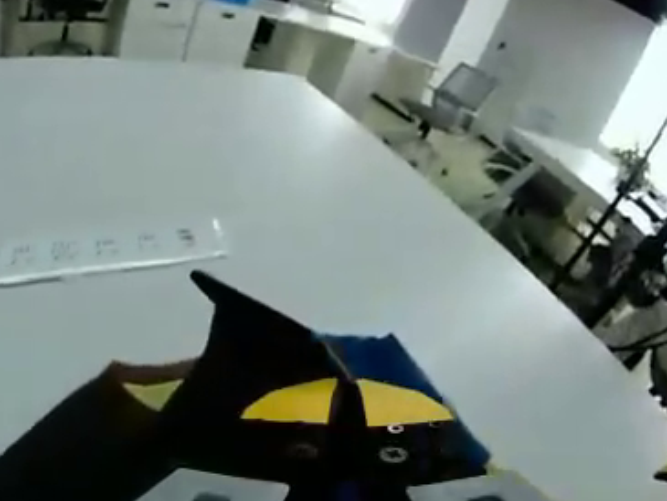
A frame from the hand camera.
How far back from the lens is the surface at x=527, y=70? 4.01 metres.
How far is the surface at x=468, y=223 from me, looking through this camera? 0.63 metres.
Looking at this photo, what's the depth of the surface at x=92, y=214? 0.33 metres.
